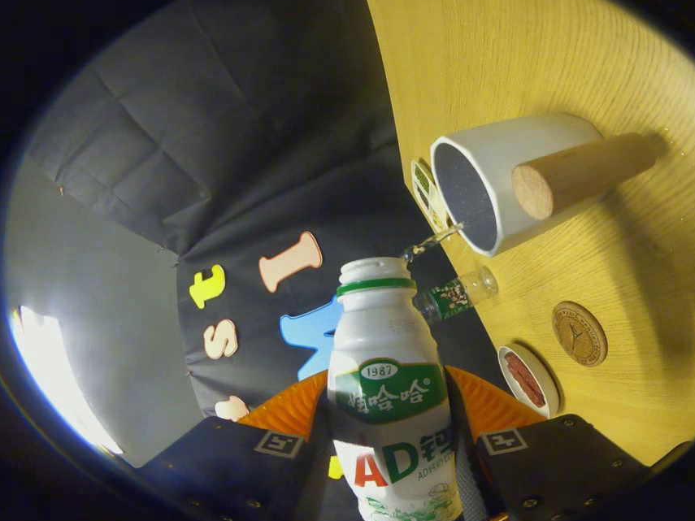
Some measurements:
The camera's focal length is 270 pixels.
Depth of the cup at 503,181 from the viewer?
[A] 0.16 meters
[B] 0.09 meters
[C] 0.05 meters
[B] 0.09 meters
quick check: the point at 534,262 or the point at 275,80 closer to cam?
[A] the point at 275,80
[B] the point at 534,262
[B] the point at 534,262
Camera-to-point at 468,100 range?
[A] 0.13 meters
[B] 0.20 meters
[B] 0.20 meters
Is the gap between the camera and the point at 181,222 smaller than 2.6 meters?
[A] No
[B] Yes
[B] Yes
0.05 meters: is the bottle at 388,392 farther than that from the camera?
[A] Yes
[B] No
[A] Yes
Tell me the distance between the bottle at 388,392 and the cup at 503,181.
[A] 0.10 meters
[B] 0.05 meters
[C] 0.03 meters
[A] 0.10 meters
